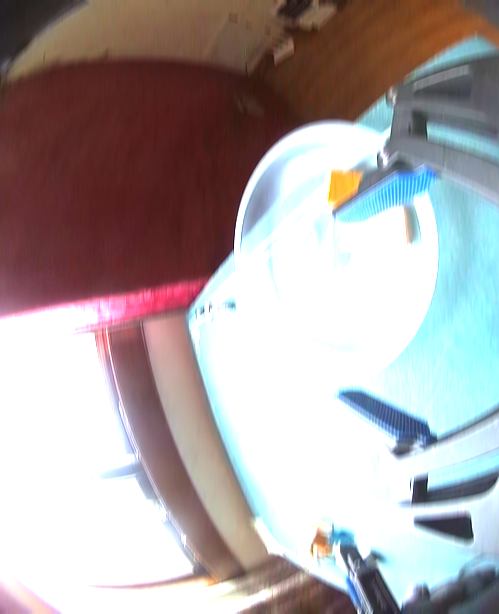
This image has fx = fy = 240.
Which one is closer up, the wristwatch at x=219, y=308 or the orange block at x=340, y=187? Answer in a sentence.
The orange block is nearer the lens.
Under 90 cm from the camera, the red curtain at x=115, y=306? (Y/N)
Y.
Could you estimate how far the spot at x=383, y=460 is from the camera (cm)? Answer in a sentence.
The depth is 6.5 cm.
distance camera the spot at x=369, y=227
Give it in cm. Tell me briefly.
15.8 cm from the camera.
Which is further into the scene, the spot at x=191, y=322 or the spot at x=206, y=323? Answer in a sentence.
The spot at x=191, y=322, it's more distant.
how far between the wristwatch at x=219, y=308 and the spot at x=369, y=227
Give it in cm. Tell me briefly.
~29.7 cm
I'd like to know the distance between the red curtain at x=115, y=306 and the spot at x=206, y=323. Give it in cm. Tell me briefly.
Roughly 20.2 cm in a straight line.
